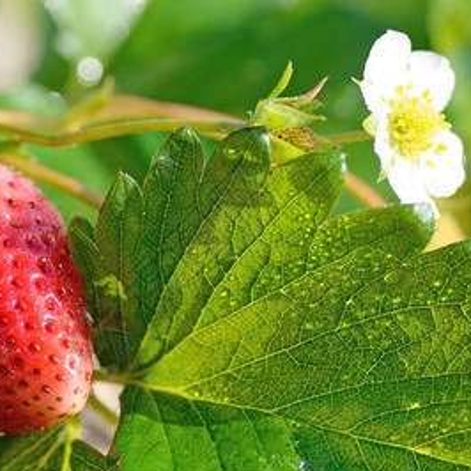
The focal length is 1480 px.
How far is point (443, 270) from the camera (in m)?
0.193
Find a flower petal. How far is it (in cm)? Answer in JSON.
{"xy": [445, 167], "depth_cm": 21.3}
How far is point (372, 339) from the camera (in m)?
0.193
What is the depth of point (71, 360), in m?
0.197
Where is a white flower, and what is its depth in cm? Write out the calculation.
Position in the image: (411, 119)
Edges: (390, 30), (434, 213)
Size in the image = sqrt((434 - 390)^2 + (213 - 30)^2) = 188 px
Real size ≈ 2.6 cm
Depth = focal length * real size / size in the image = 1480 * 2.6 / 188 = 20.5 cm
